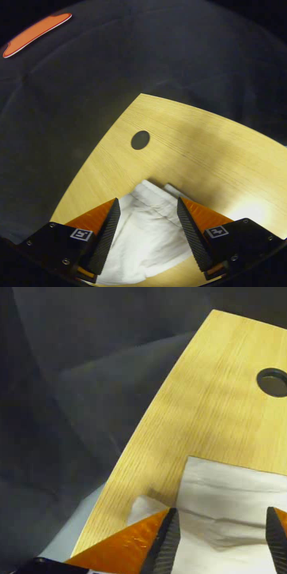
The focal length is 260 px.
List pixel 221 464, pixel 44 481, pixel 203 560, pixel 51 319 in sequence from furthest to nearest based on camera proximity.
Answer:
pixel 44 481 > pixel 51 319 > pixel 221 464 > pixel 203 560

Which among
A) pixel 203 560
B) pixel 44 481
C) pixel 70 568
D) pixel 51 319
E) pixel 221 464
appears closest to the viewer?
pixel 70 568

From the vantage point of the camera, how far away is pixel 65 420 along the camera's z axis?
49.7cm

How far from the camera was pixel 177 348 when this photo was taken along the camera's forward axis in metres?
0.452

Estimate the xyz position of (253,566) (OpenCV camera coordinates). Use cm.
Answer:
(8.9, 15.0, 19.1)

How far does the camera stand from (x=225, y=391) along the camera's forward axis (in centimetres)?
31.2

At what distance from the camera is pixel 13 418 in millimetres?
415

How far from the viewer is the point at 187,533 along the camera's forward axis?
215 millimetres

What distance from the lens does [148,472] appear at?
26.6 centimetres

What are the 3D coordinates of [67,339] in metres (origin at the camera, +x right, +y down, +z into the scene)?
(-0.129, -0.154, 0.368)

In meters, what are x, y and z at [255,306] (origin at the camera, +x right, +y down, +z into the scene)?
(0.175, -0.237, 0.343)

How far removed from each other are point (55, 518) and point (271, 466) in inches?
26.15

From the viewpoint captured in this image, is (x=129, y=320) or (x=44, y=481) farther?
(x=44, y=481)

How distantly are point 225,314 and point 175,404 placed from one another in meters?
0.249

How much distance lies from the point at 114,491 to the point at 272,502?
16.2 cm

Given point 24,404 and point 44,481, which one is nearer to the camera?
point 24,404

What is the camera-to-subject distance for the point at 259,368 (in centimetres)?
32.7

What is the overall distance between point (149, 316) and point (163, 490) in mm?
309

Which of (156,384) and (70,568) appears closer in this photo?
(70,568)

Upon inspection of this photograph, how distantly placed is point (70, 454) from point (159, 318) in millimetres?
391

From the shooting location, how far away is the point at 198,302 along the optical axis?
1.237 ft

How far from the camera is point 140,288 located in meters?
0.332

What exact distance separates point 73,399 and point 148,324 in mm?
205
